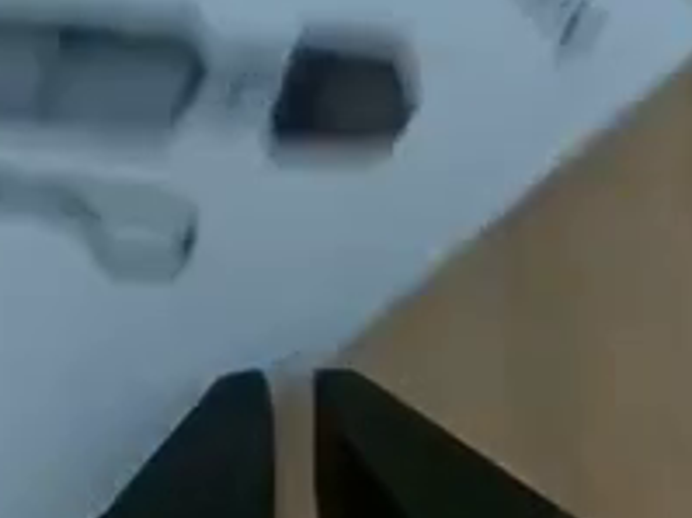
Along the camera's viewing axis, point column 78, row 123 is 0.107 m out.
Of point column 269, row 352 and point column 422, row 297, the lower depth value goes to point column 269, row 352.
The real-world distance between point column 606, row 81 and point column 342, row 78 is approximately 0.027 m.
The estimated depth of point column 606, row 81 from the camera is 0.118 m.
Measured from the camera, point column 342, row 78 is 0.112 m away.
